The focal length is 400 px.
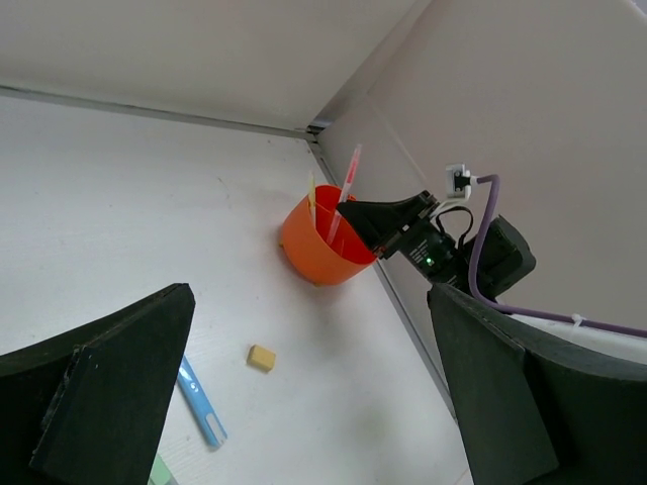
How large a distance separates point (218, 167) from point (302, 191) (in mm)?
172

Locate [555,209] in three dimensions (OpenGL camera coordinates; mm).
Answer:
(367, 62, -629)

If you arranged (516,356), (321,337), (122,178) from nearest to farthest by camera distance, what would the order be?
(516,356), (122,178), (321,337)

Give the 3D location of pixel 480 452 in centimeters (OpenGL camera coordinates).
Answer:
(4.1, -5.4, -10.4)

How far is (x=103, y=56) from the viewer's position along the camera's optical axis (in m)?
0.520

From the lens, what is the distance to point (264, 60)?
65.0cm

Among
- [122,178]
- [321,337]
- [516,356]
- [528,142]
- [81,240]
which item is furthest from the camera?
[528,142]

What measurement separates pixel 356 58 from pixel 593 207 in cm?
48.3

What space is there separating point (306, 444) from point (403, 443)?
178 mm

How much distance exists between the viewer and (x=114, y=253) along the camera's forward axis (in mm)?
462

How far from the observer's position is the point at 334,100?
2.835 feet

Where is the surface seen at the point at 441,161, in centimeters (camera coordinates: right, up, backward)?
(22.0, 16.7, -75.7)

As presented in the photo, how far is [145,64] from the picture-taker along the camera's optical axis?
0.560m

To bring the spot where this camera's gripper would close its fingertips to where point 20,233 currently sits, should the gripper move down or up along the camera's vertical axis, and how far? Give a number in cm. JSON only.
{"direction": "up", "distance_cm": 3.1}

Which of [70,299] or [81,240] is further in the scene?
[81,240]

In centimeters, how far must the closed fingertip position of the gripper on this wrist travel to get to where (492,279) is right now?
35.8

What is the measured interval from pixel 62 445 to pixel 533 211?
705 mm

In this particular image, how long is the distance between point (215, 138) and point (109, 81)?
0.176 meters

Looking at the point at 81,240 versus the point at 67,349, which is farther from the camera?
the point at 81,240

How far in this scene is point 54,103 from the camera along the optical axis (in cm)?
51.8

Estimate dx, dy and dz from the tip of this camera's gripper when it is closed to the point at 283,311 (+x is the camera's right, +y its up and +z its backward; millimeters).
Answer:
(-56, -76, -425)

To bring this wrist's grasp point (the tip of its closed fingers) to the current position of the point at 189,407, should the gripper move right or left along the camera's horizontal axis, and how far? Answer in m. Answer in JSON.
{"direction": "left", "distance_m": 0.142}

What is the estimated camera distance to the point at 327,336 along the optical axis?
1.974 feet

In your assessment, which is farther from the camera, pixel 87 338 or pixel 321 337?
pixel 321 337

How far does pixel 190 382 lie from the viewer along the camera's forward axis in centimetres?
43.0

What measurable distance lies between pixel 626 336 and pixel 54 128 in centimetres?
67.8

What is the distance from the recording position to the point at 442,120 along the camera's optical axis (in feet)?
2.451
